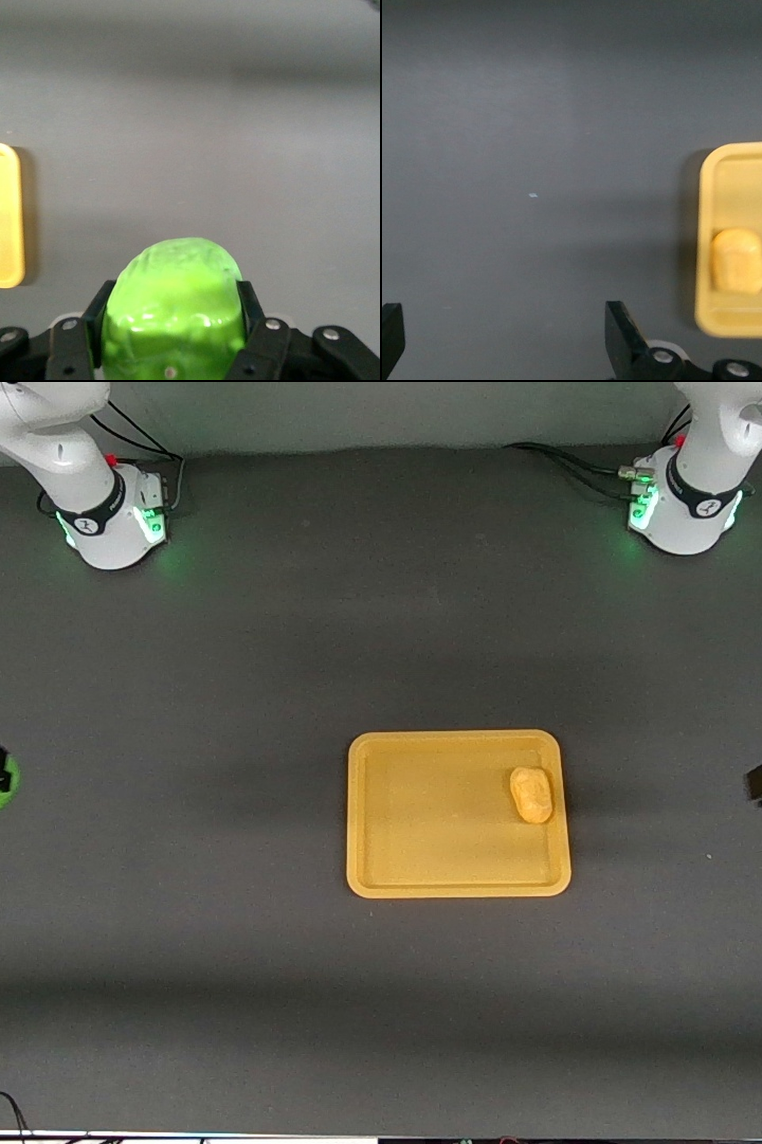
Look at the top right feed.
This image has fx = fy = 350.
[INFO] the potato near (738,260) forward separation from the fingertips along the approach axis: 26.6cm
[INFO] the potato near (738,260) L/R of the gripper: Right
